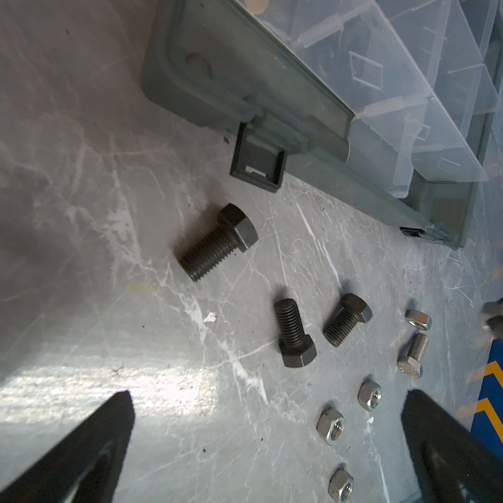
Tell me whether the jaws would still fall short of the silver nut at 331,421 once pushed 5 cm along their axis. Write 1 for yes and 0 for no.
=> 1
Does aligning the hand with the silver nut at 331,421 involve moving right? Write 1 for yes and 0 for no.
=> 1
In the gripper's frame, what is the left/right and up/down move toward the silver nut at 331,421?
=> right 5.5 cm and down 14.7 cm
